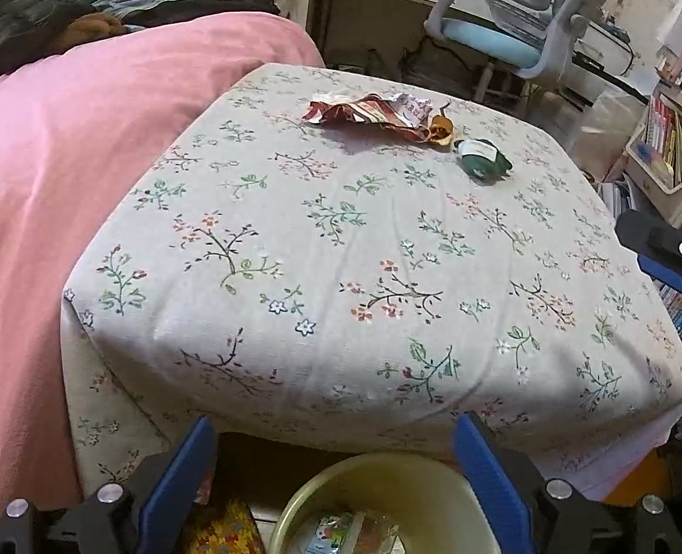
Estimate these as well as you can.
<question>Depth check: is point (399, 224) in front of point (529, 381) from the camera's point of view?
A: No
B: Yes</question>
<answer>A</answer>
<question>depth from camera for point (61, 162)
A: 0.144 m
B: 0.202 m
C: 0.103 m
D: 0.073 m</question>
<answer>B</answer>
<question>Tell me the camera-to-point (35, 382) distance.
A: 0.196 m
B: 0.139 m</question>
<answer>B</answer>
